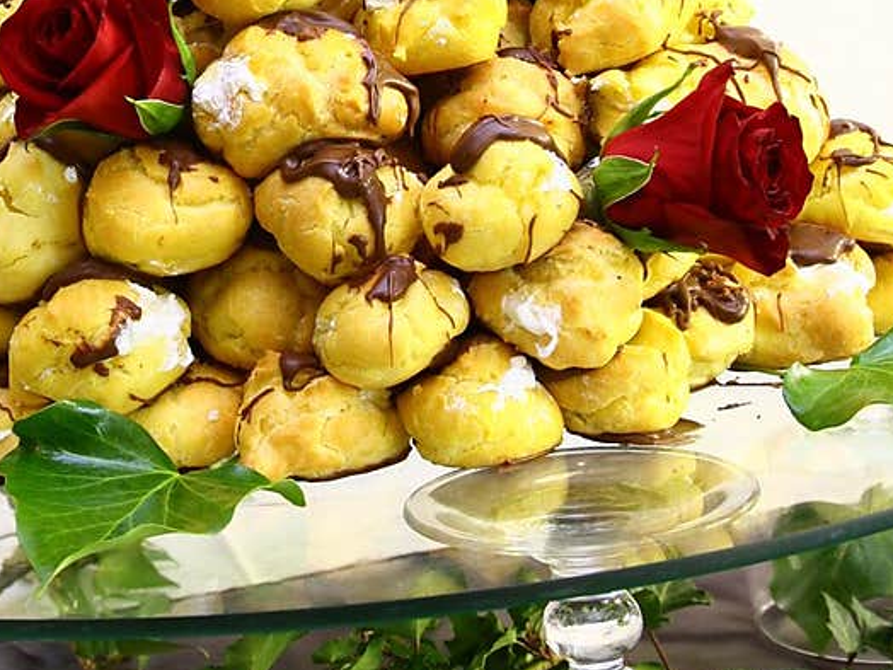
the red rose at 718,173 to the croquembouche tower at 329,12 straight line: 11.9 centimetres
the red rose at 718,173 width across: 4.8 centimetres
